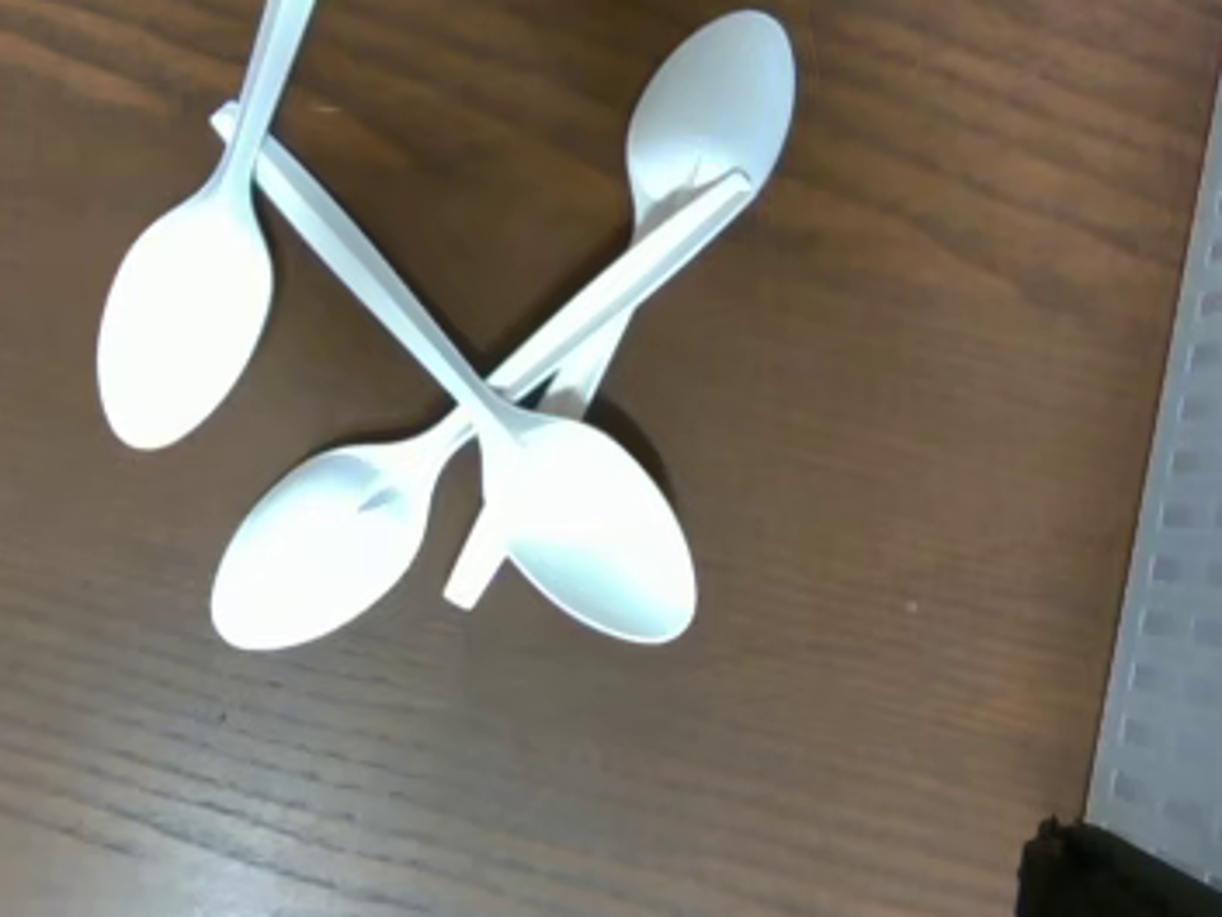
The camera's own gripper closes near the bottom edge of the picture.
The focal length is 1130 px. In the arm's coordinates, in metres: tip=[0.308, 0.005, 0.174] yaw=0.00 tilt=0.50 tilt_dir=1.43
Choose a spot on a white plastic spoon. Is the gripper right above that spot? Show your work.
White plastic spoon: pixel (328, 536)
Going straight down, the gripper lands at: (414, 650)
Offset right in the image ≈ -0.022 m
Offset up in the image ≈ 0.028 m
Image right, in the arm's axes = (cos(yaw), sin(yaw)) = (cos(0.00), sin(0.00)) = (1.000, 0.000)
Image up, in the arm's axes = (-sin(yaw), cos(yaw)) = (0.000, 1.000)
Move = offset right × image right + offset up × image up = -0.022 × (1.000, 0.000) + 0.028 × (0.000, 1.000) = (-0.022, 0.028) m
Goal = tip + move = (0.308, 0.005) + (-0.022, 0.028) = (0.286, 0.033) m
Distance to move = √((-0.022)² + 0.028²) = 0.036 m
Lined up (within 0.02 m)? 0.036 ≥ 0.02, so no
